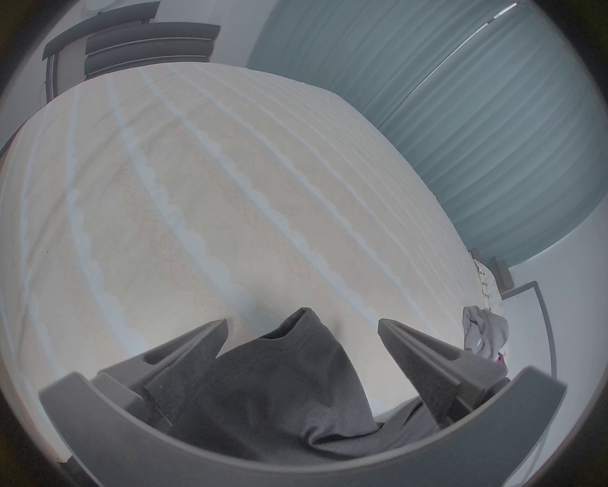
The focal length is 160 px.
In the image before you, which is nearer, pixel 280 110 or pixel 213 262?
pixel 213 262

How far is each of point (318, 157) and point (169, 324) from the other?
0.286 meters

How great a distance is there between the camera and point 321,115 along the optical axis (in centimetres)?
38.9

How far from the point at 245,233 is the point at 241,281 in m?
0.041

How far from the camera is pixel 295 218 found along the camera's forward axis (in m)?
0.170

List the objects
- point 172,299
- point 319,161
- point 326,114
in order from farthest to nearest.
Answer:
1. point 326,114
2. point 319,161
3. point 172,299

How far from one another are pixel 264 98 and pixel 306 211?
0.310 m

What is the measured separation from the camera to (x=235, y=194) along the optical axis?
5.78 inches

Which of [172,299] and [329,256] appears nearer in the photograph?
[172,299]

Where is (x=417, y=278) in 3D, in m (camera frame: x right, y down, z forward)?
(0.200, 0.063, 0.250)

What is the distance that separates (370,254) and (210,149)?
23.4 centimetres

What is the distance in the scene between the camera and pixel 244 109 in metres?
0.224

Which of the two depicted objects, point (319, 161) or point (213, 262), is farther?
point (319, 161)

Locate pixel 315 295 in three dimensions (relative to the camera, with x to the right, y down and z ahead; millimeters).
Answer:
(11, 47, 143)

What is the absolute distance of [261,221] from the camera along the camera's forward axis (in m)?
0.149

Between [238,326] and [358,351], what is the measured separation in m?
0.114

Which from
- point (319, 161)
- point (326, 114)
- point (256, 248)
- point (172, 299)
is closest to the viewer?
point (172, 299)

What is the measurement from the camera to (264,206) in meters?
0.157

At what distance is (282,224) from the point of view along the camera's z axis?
0.159 metres

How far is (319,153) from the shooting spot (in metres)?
0.262

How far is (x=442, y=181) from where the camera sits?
3.198 feet

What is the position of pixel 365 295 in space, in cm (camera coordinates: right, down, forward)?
(7.0, 5.8, 17.3)
